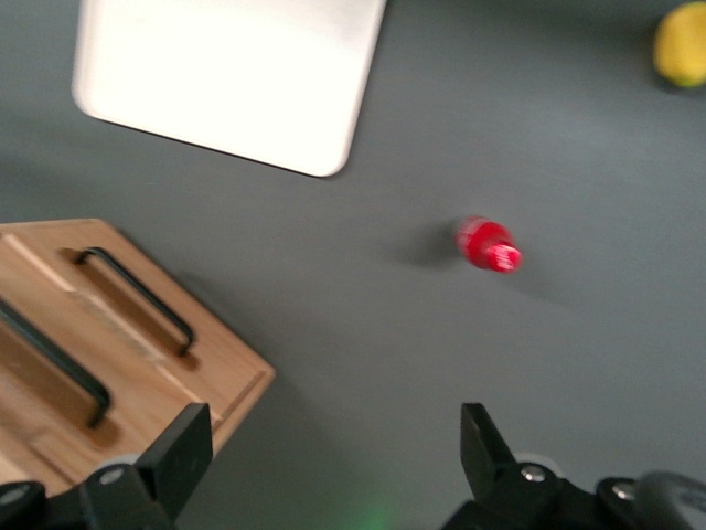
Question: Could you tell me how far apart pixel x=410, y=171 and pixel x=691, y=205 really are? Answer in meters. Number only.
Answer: 0.351

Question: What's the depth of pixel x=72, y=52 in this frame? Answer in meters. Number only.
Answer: 0.573

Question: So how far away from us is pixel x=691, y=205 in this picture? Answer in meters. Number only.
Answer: 0.525

